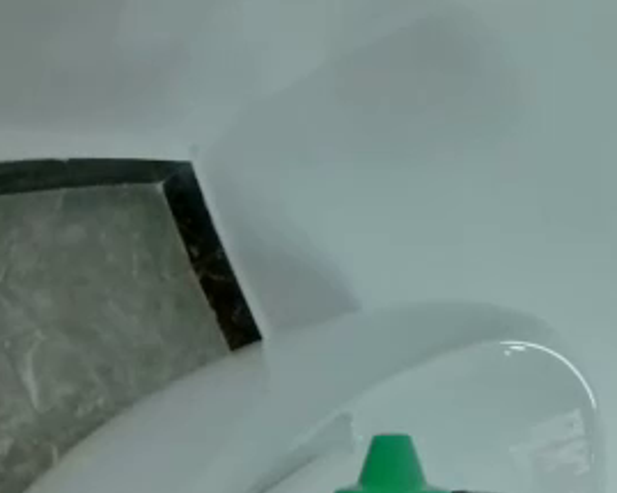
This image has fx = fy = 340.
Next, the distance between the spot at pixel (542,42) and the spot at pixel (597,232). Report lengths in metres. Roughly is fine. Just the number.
0.35
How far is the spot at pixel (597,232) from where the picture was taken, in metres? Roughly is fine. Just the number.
0.48
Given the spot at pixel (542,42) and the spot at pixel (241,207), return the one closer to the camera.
spot at pixel (542,42)
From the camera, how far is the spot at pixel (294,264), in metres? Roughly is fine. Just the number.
0.67
